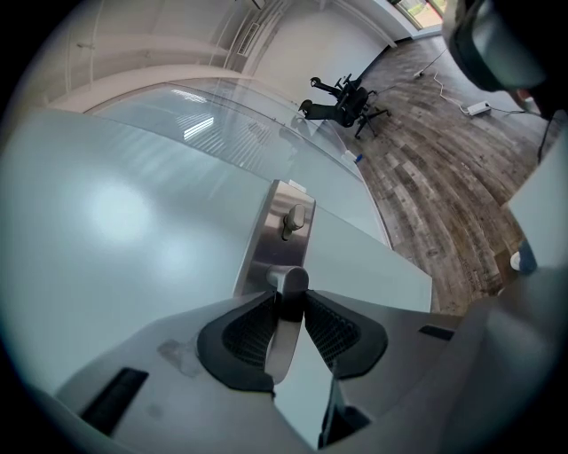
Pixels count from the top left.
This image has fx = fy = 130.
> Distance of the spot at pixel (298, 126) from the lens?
Approx. 130.0 cm.
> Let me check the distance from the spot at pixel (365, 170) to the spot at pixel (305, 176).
Approx. 118.2 cm.
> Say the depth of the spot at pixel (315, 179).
Approx. 82.5 cm.
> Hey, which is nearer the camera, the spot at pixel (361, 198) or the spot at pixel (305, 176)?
The spot at pixel (305, 176).
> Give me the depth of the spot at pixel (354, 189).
Approx. 110.6 cm.
